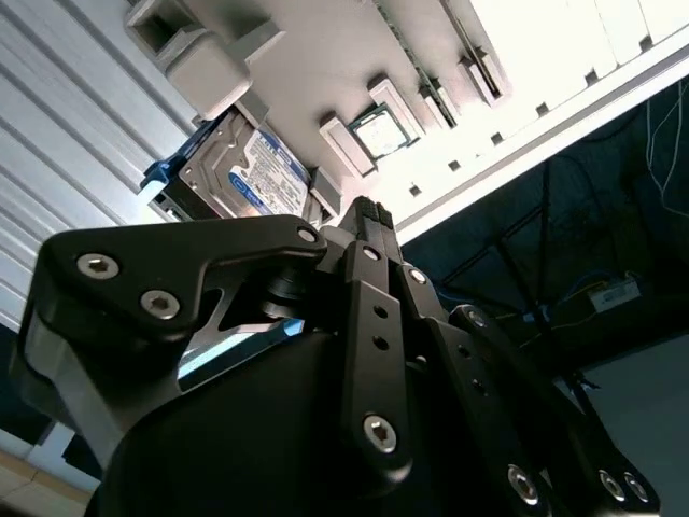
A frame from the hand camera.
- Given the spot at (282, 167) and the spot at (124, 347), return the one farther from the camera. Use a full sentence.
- Looking at the spot at (282, 167) and the spot at (124, 347), the one further back is the spot at (282, 167).
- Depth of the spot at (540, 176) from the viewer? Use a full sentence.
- From where the picture was taken, the spot at (540, 176) is about 122.3 cm away.
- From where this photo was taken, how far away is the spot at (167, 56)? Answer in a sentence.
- The camera's distance to the spot at (167, 56) comes out to 27.9 cm.
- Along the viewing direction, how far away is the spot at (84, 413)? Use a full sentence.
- In camera coordinates, the spot at (84, 413) has a depth of 6.9 cm.
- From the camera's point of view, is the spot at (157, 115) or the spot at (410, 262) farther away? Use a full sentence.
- In terms of distance to the camera, between the spot at (410, 262) and the spot at (157, 115) the larger belongs to the spot at (410, 262).
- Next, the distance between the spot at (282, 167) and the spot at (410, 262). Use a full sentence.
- The spot at (282, 167) and the spot at (410, 262) are 111.8 cm apart.
